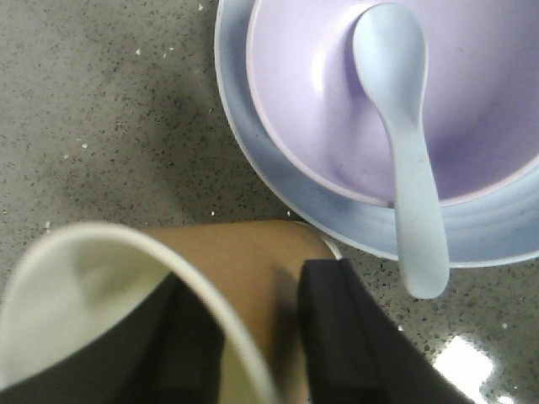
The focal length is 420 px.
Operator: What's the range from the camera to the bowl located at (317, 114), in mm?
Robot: It's roughly 219 millimetres from the lens.
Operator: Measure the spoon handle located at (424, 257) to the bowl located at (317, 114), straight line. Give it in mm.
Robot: Just about 97 millimetres.
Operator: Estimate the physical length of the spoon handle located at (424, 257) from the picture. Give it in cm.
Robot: 7 centimetres or so.
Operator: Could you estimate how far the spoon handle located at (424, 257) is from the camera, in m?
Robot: Roughly 0.15 metres.
